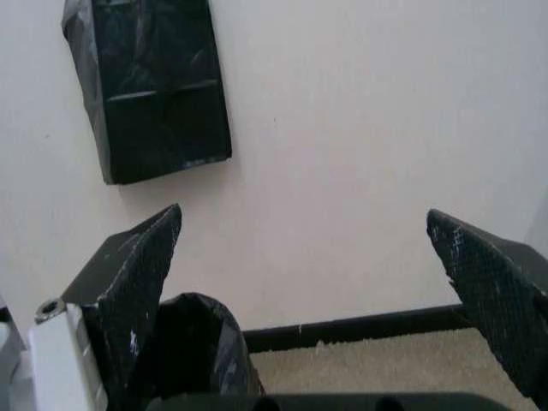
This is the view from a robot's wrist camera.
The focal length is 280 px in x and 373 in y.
Does the spot at (393, 358) lie farther from the camera than the spot at (191, 106)?
A. Yes B. No
=> A. Yes
Give an estimate of the distance between the spot at (541, 83) and the spot at (214, 44).
A. 35 centimeters B. 61 centimeters
=> B. 61 centimeters
Please give distance of the spot at (393, 358) from the spot at (518, 169).
A. 40 centimeters B. 73 centimeters
=> A. 40 centimeters
Camera-to-spot at (541, 83) range?
A. 51 centimeters B. 78 centimeters
=> A. 51 centimeters
What's the distance from my viewpoint to the spot at (518, 169)?
A. 121 centimeters B. 12 centimeters C. 26 centimeters D. 56 centimeters
=> D. 56 centimeters
